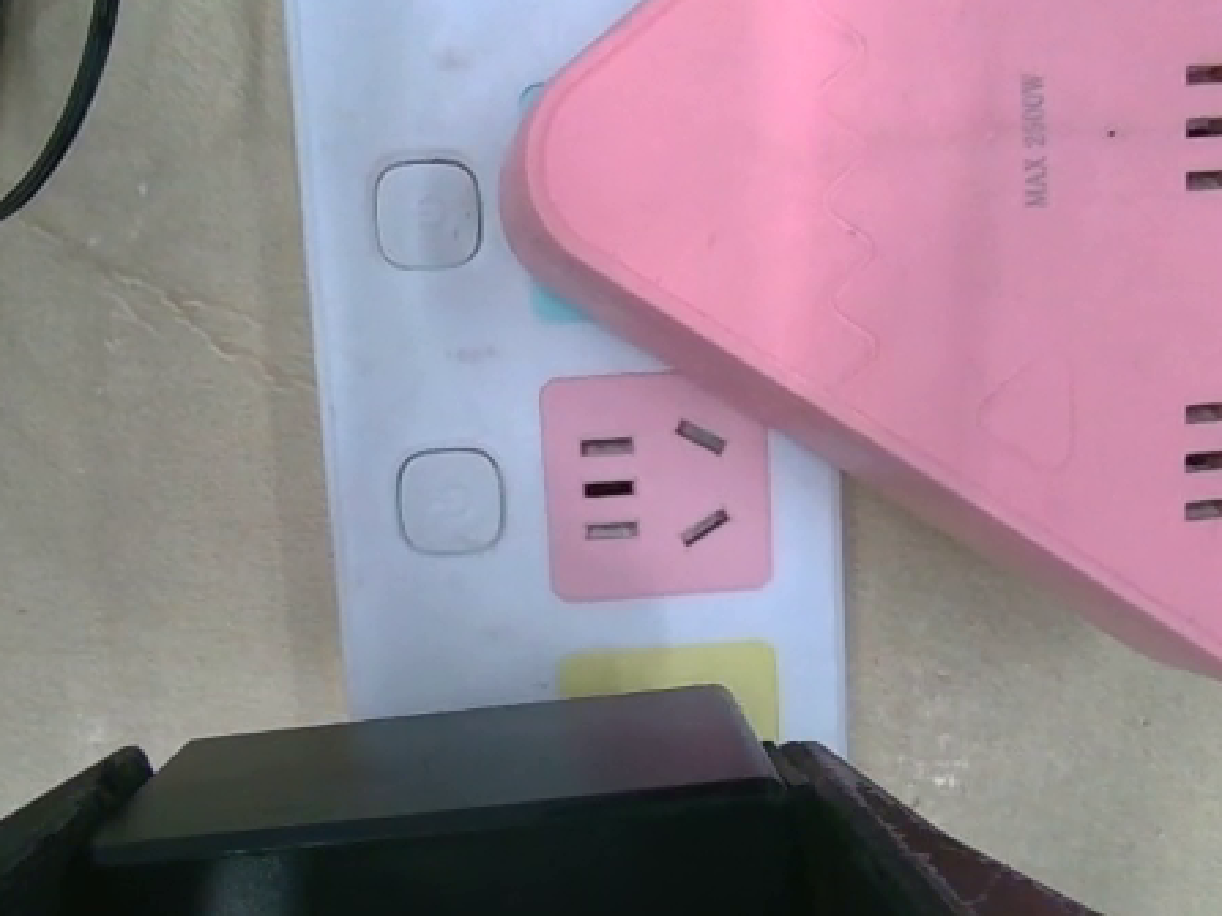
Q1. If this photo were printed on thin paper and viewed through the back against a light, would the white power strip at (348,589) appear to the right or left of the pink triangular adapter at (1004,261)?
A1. right

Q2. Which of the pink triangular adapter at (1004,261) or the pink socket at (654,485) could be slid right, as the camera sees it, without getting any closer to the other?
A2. the pink triangular adapter

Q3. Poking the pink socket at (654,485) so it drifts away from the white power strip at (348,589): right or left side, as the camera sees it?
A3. left

